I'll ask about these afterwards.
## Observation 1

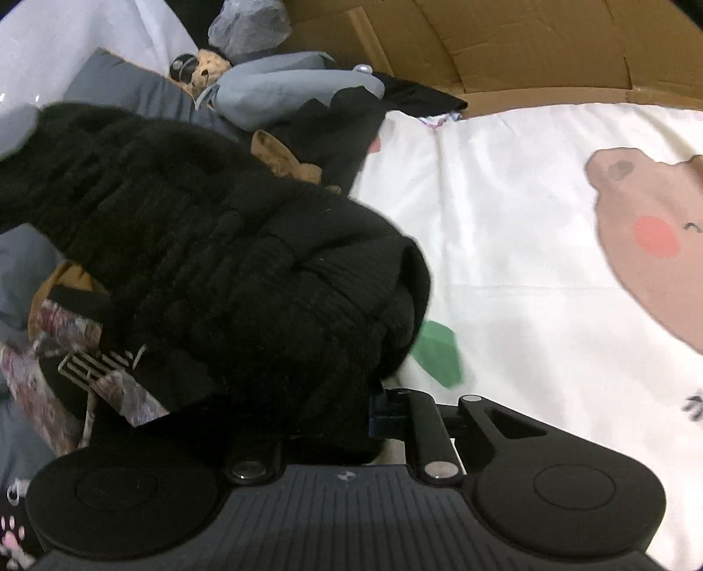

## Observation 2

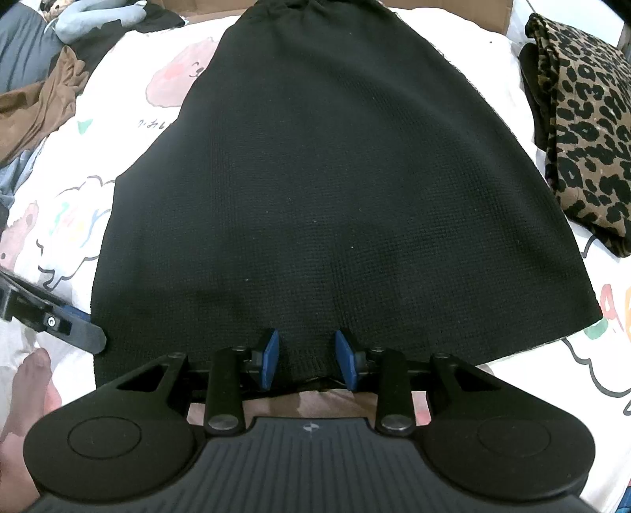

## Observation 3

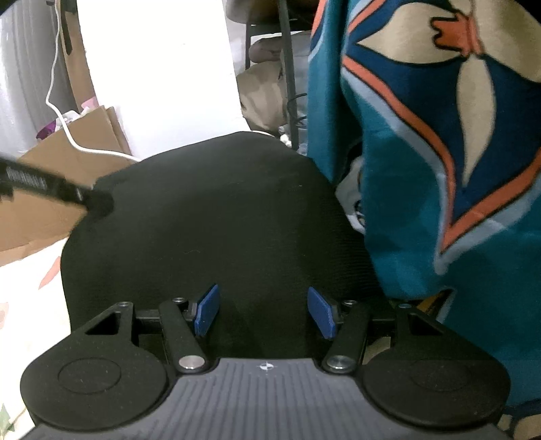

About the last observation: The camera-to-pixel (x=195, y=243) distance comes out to 190mm.
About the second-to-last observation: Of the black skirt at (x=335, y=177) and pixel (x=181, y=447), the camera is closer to pixel (x=181, y=447).
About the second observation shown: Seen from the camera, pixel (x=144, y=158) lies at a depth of 238mm.
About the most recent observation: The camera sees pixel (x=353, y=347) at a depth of 63mm.
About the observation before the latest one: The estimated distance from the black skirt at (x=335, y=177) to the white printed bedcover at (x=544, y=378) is 195mm.
